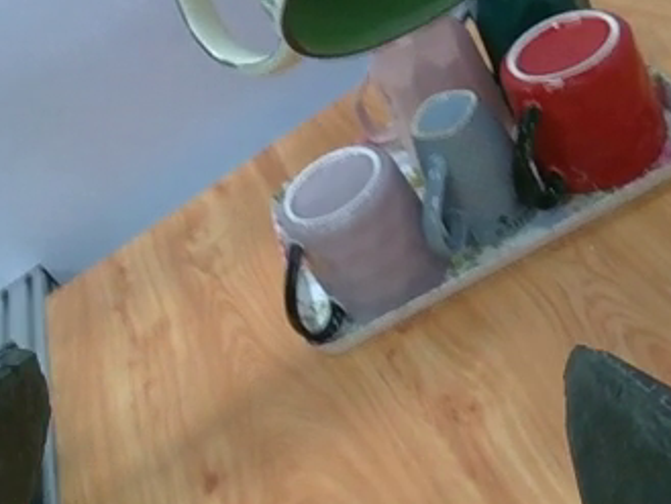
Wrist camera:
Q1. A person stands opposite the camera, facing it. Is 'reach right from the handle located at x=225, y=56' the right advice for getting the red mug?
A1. no

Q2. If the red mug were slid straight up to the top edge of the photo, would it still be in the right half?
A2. yes

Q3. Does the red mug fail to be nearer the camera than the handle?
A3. yes

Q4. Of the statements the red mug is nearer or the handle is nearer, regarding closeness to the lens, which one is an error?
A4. the red mug is nearer

